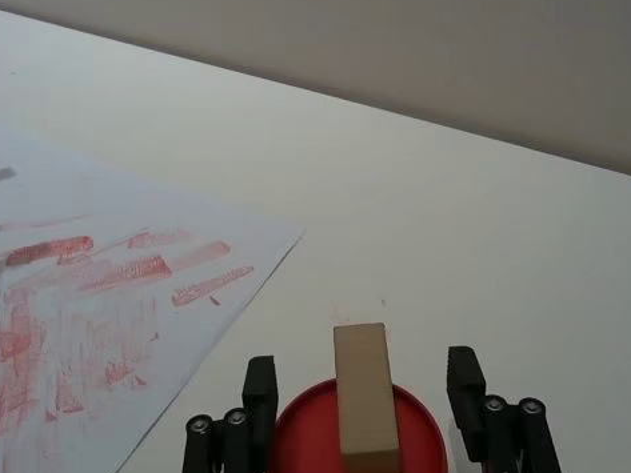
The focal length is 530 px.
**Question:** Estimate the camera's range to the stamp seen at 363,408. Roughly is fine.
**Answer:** 0.15 metres.

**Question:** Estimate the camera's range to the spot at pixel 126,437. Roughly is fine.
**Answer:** 0.21 metres.

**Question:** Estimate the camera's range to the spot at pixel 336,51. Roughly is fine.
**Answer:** 0.38 metres.

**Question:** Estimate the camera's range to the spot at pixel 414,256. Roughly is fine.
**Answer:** 0.28 metres.

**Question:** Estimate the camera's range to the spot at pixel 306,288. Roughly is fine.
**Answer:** 0.27 metres.

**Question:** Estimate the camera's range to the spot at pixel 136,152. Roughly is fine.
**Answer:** 0.36 metres.

